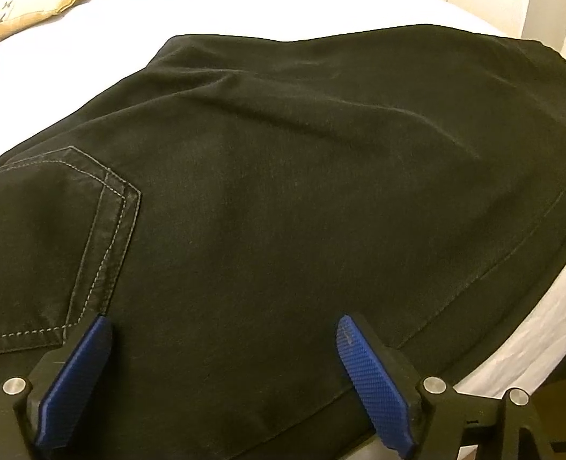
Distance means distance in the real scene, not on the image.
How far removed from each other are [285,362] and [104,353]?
0.207 feet

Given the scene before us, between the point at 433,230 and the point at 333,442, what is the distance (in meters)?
0.097

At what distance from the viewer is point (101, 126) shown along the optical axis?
0.159 metres

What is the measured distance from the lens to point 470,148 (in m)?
0.170

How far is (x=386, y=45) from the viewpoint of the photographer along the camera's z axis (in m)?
0.217

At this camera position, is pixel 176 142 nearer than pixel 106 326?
No

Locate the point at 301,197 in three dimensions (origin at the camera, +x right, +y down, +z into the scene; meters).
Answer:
(0.008, -0.014, 0.144)

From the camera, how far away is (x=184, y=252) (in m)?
0.126

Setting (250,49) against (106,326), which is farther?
(250,49)

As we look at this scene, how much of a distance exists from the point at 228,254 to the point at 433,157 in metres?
0.117

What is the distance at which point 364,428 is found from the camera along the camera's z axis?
0.100 metres

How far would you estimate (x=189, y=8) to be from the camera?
1.346ft

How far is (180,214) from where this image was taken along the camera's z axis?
5.28 inches

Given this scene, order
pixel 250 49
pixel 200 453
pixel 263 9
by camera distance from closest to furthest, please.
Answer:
pixel 200 453, pixel 250 49, pixel 263 9

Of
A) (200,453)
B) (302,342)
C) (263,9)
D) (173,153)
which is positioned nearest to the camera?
(200,453)

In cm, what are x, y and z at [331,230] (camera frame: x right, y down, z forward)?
(2.0, 0.0, 13.7)

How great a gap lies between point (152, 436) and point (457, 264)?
0.138m

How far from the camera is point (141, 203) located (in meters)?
0.137

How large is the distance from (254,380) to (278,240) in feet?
0.181

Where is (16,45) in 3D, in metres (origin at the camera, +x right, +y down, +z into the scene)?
(-0.540, -0.405, 0.446)

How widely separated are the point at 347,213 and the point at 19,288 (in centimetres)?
14.7

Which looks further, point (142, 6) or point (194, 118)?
point (142, 6)

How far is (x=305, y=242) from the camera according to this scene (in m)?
0.134
